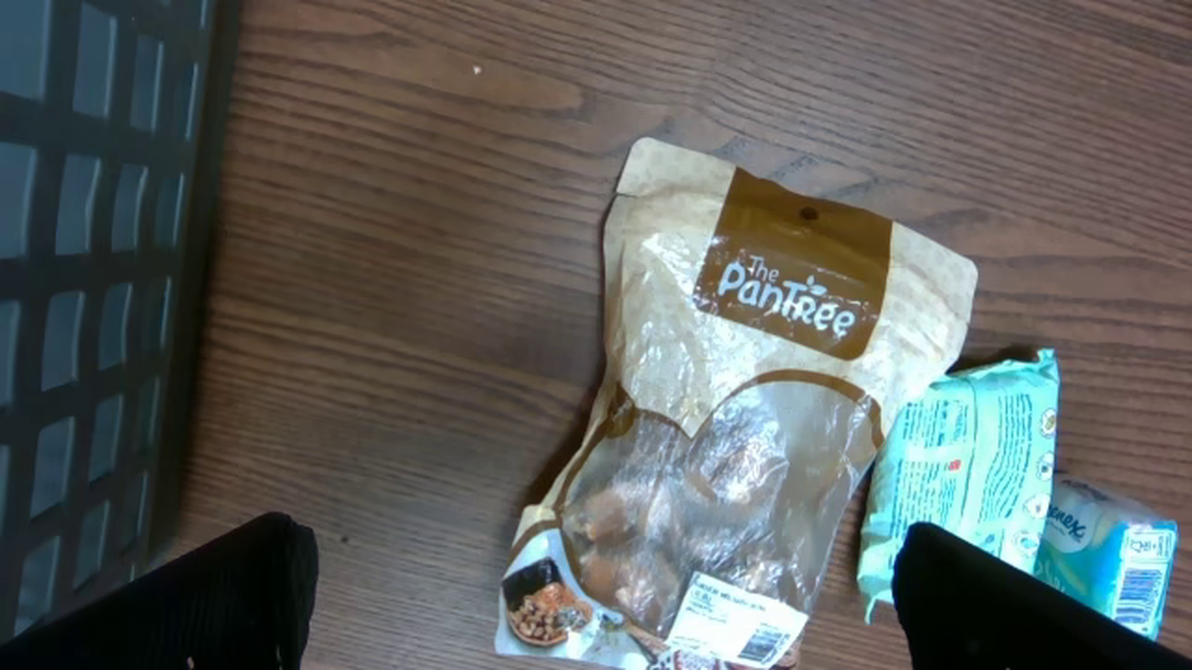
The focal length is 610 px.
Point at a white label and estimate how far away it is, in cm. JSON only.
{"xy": [734, 626], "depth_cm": 24.8}
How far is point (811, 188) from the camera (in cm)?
26.0
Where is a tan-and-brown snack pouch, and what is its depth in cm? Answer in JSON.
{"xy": [788, 306], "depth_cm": 23.2}
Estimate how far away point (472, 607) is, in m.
0.28
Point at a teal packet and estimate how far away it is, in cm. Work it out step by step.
Location: (965, 456)
Edges: (875, 477), (1049, 494)
Apparent size = √((1049 − 875)² + (494 − 477)²) = 175 px
Actual size ≈ 7.6 cm
Depth = focal length × actual size / apparent size = 610 × 7.6 / 175 = 26.5 cm
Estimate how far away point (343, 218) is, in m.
0.25
